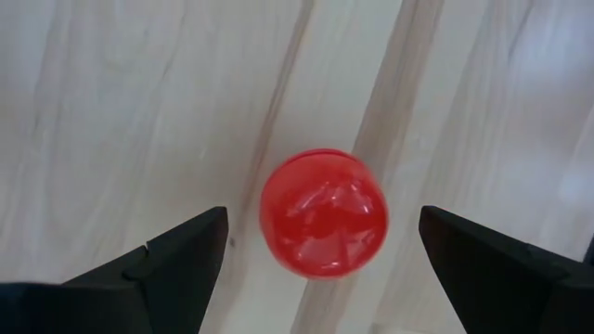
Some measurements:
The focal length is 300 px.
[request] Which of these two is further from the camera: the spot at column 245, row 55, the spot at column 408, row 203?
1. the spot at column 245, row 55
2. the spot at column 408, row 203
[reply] 2
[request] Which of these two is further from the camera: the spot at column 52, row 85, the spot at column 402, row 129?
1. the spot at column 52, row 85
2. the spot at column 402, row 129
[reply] 2
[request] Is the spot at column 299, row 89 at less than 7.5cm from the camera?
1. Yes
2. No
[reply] 2
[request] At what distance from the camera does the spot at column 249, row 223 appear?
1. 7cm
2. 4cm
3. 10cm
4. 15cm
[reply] 4
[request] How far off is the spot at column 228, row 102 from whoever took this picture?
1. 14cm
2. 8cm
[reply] 1
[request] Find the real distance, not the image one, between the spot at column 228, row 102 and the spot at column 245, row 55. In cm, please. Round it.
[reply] 2cm
